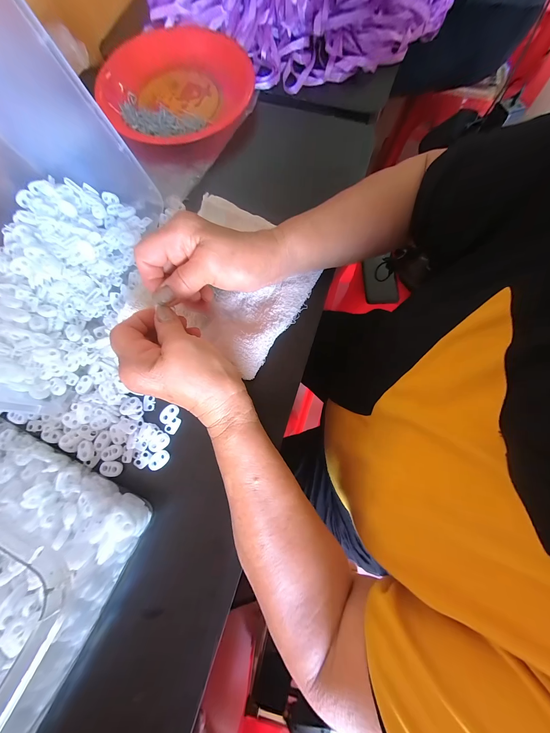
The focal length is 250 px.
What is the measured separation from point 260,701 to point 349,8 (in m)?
1.321

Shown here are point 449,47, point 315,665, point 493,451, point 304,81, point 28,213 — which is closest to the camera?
point 493,451

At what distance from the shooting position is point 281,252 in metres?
0.225

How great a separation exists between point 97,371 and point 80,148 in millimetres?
253

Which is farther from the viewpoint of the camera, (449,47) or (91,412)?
(449,47)

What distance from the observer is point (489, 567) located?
13.0 cm

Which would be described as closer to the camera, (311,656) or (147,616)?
(311,656)

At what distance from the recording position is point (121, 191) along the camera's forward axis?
32.2cm

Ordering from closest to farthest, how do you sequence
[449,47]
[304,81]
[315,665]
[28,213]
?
[315,665] < [28,213] < [304,81] < [449,47]

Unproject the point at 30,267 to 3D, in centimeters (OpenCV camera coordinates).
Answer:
(-28.6, -11.7, 28.8)

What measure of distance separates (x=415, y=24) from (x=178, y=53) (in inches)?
15.22

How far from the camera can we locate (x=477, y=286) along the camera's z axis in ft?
0.976

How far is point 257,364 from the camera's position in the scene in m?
0.275

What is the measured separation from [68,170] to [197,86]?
24.4 centimetres

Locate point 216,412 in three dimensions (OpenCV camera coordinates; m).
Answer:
(-0.047, 0.037, 0.197)

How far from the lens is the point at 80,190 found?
0.316 m

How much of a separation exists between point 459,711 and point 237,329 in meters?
0.294

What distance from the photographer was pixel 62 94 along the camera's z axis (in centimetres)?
22.8

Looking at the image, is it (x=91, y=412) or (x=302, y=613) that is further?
(x=91, y=412)

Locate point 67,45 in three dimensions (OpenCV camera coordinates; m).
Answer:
(-0.259, -0.400, 0.306)

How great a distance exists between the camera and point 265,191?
1.701 feet

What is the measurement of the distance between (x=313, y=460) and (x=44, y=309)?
0.433m

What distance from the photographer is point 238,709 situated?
765 mm
